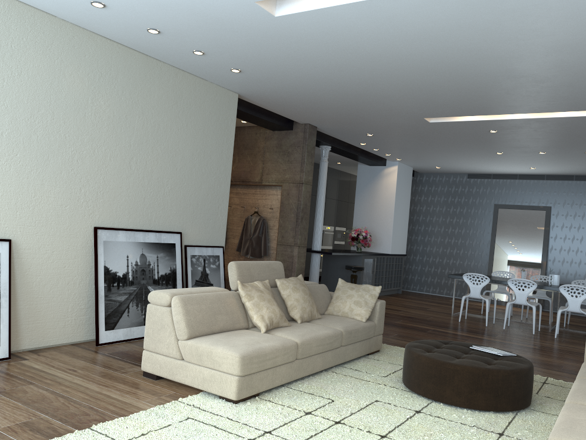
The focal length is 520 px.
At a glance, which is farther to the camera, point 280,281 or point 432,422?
point 280,281

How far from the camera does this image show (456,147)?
30.5ft

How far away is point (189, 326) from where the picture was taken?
3.97 meters

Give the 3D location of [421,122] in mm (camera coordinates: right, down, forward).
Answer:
(1867, -1418, 7571)

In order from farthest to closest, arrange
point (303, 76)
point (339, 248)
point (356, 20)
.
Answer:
point (339, 248)
point (303, 76)
point (356, 20)

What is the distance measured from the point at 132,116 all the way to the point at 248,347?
2918mm

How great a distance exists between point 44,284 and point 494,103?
17.4 feet

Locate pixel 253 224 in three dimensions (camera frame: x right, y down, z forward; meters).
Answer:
(-0.66, 0.07, 8.85)

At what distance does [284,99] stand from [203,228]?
80.1 inches

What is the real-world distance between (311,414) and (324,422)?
0.15 m

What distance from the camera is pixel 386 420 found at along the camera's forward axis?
361cm

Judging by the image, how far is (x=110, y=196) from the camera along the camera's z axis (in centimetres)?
529

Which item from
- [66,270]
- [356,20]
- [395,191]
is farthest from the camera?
[395,191]

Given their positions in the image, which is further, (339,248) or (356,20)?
(339,248)

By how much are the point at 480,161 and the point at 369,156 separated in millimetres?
2224

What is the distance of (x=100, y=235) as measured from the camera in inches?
204

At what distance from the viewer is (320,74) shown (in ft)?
18.7

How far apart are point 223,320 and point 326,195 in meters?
9.50

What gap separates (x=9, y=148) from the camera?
174 inches

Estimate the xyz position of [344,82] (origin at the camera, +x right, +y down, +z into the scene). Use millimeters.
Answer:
(585, -1563, 5921)

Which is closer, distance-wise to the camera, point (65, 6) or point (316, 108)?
point (65, 6)

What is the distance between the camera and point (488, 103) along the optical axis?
6.27m

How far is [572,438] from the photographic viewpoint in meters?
2.55
